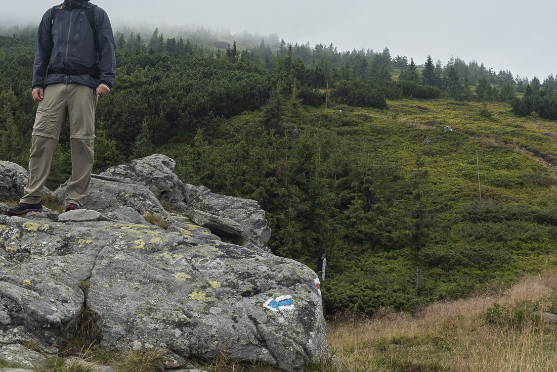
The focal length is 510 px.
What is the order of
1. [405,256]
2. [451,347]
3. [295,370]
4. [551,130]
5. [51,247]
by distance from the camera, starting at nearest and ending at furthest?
[295,370], [51,247], [451,347], [405,256], [551,130]

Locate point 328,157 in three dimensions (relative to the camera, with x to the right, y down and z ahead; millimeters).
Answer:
(5068, -2908, 52619)

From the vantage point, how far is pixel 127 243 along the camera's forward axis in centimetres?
776

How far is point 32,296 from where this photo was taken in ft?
20.3

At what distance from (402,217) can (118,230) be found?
38.7m

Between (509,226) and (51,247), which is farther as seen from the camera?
(509,226)

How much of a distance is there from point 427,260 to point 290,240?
1372 cm

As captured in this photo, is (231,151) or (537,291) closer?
(537,291)

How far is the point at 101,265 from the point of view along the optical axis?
7139 mm

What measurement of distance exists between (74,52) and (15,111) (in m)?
70.2

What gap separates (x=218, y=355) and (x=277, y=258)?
82.7 inches

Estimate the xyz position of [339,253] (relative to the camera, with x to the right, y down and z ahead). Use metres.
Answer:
(4.47, 4.99, 38.05)

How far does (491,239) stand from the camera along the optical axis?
142 feet

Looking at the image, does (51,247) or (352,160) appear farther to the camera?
(352,160)

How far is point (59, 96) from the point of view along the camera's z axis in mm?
8228

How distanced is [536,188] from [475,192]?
684cm

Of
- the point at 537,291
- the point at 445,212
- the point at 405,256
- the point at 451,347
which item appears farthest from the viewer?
the point at 445,212

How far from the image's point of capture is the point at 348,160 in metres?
50.9

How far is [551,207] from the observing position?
49.4 metres

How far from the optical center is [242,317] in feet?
21.6

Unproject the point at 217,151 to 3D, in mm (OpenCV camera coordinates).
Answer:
(-5401, -3020, 43763)

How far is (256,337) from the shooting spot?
252 inches

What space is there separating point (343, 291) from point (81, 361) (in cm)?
1851
